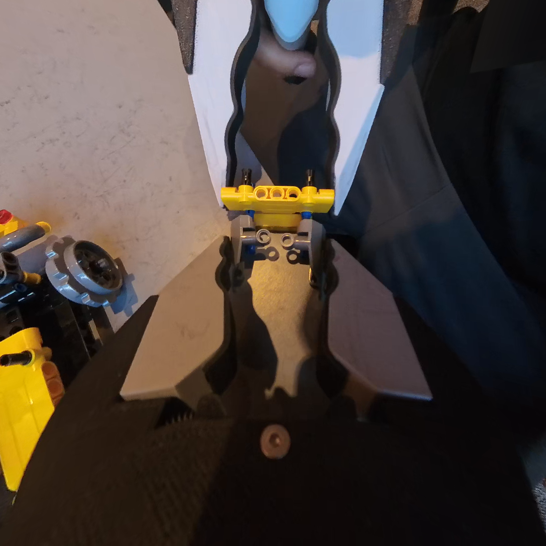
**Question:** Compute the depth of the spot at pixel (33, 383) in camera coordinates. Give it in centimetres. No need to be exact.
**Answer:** I'd say 11 cm.

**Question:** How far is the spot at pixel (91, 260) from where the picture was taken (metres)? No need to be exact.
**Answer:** 0.14 m or so.

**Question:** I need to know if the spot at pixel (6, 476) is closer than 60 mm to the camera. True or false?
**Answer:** false

